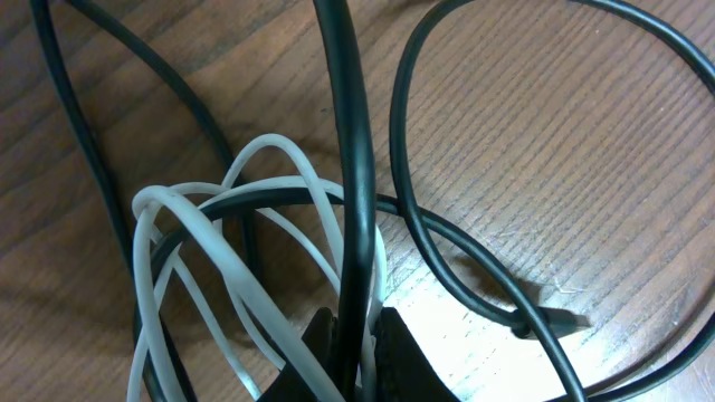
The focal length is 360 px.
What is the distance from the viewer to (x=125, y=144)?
0.397ft

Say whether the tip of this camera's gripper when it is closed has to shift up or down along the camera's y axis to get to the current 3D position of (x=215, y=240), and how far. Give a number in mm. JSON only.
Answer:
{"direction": "up", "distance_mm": 27}

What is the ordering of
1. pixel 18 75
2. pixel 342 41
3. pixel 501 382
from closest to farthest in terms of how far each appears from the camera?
pixel 342 41
pixel 18 75
pixel 501 382

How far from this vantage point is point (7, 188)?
118mm

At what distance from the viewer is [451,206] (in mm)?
135

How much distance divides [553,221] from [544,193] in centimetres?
1.2

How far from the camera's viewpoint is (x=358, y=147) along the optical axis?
2.58 inches

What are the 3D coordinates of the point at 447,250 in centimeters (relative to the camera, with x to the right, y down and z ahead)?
(3.2, 1.9, 13.6)

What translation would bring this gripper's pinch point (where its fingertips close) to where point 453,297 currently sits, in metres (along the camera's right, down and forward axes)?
(0.036, 0.003, 0.042)

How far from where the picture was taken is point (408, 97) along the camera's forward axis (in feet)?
0.429

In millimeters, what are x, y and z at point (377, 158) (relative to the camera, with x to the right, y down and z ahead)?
(6, -15, 131)

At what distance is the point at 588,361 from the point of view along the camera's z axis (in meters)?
0.145

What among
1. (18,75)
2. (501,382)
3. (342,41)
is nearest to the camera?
(342,41)

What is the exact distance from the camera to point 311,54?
0.126 m

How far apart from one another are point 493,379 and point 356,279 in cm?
10.2

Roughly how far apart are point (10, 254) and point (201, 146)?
7.1cm

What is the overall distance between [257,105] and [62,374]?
114mm

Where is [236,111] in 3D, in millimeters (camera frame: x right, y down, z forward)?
(-43, -31, 124)

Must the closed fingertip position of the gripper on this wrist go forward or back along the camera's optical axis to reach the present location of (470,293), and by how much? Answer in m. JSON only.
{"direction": "forward", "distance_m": 0.040}

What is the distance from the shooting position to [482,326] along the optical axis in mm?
139

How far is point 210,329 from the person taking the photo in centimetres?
12.7

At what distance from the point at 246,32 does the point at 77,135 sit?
6.5 centimetres

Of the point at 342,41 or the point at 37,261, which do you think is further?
the point at 37,261

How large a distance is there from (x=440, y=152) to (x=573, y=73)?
61 millimetres

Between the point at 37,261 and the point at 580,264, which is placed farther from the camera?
the point at 580,264

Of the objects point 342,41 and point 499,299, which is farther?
point 499,299

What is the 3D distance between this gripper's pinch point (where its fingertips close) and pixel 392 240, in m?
0.044
